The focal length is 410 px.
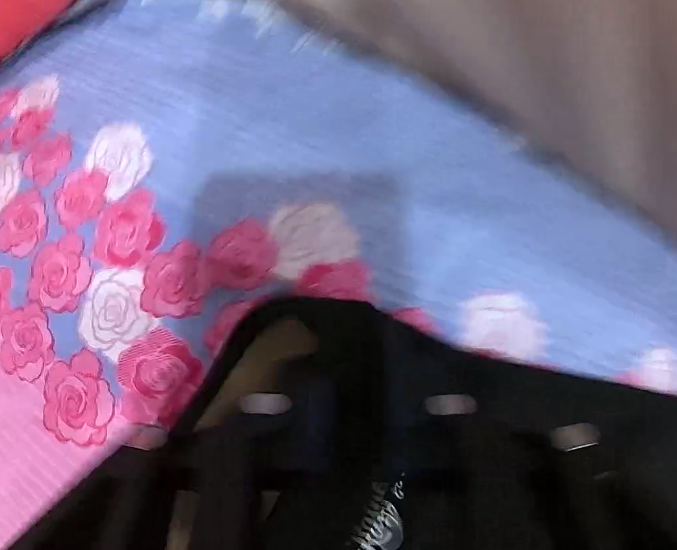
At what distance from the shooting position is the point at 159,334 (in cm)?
14.0

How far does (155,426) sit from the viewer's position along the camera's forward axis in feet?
0.419

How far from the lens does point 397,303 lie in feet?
0.516

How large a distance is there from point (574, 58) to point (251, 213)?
149mm

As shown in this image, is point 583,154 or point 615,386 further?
point 583,154

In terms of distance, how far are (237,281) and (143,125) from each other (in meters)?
0.096

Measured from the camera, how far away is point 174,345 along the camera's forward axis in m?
0.140

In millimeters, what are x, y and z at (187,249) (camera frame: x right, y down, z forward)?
(-60, -9, 154)

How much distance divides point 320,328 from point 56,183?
0.463 ft

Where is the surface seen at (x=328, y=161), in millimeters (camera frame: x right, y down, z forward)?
(-5, -51, 178)

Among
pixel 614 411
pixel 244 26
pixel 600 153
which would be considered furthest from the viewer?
pixel 244 26

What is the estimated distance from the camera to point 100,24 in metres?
0.196

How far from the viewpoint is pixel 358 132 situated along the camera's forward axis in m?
0.185

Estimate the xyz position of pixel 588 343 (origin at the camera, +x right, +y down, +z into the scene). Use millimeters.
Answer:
(114, 35, 160)

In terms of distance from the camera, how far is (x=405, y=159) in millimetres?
183

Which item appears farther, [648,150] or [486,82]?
[486,82]

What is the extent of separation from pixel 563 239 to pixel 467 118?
0.081 m

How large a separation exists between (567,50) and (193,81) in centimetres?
18.0

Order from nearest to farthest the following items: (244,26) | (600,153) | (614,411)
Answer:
(614,411) < (600,153) < (244,26)

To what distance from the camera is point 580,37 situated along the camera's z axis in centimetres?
11.5

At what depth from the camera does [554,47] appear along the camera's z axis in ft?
0.419

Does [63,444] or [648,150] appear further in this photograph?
[648,150]
